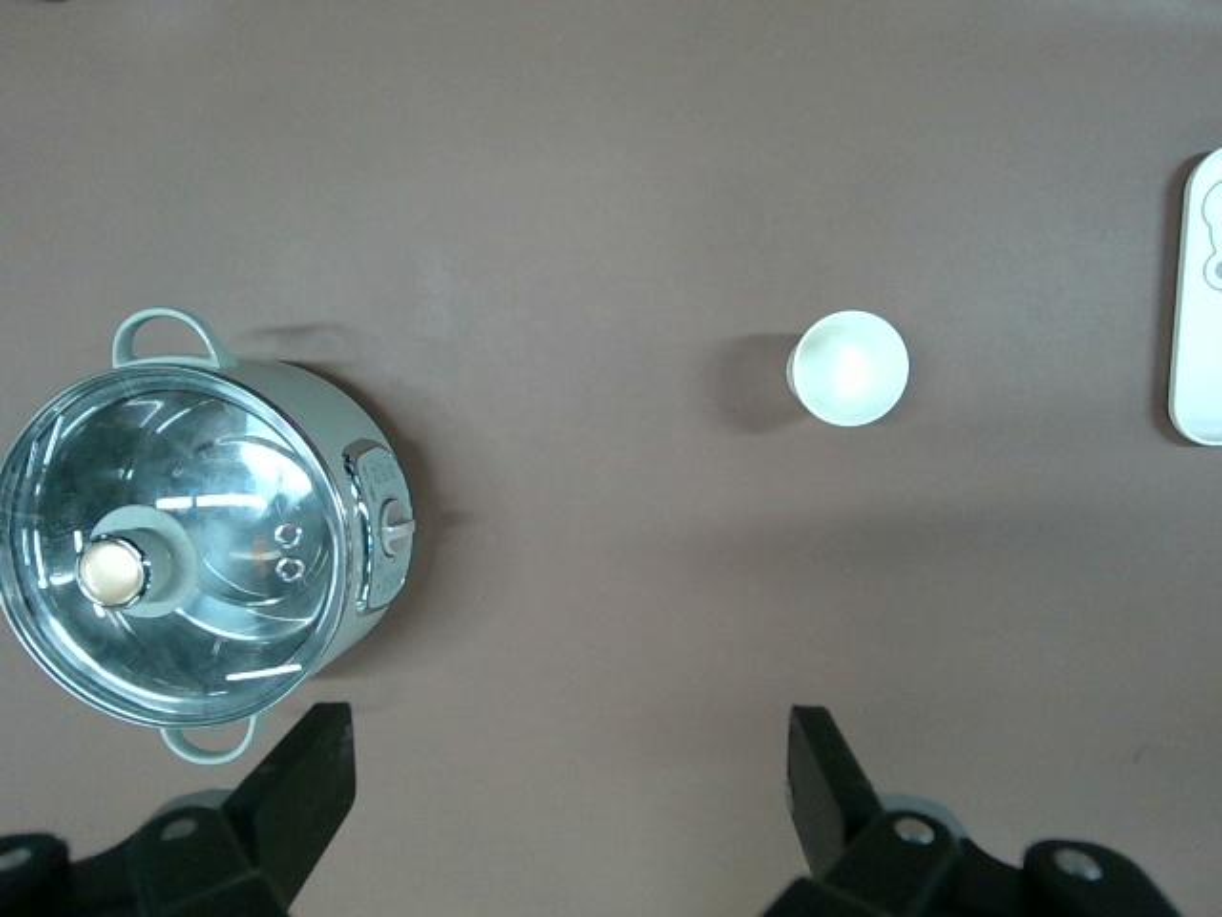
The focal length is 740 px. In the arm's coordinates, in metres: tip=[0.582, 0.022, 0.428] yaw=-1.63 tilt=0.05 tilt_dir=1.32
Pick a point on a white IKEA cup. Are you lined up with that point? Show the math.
White IKEA cup: at (846, 371)
Going straight down, the gripper lands at: (629, 500)
Offset right in the picture ≈ 0.156 m
Offset up in the picture ≈ 0.097 m
Picture right, in the arm's axes = (cos(yaw), sin(yaw)) = (cos(-1.63), sin(-1.63)) = (-0.059, -0.998)
Picture up, in the arm's axes = (-sin(yaw), cos(yaw)) = (0.998, -0.059)
Move = offset right · picture right + offset up · picture up = 0.156 · (-0.059, -0.998) + 0.097 · (0.998, -0.059) = (0.088, -0.161) m
Goal = tip + move = (0.582, 0.022) + (0.088, -0.161) = (0.670, -0.139) m
Length of the move = √(0.088² + (-0.161)²) = 0.183 m
Lined up (within 0.02 m)? 0.183 ≥ 0.02, so no
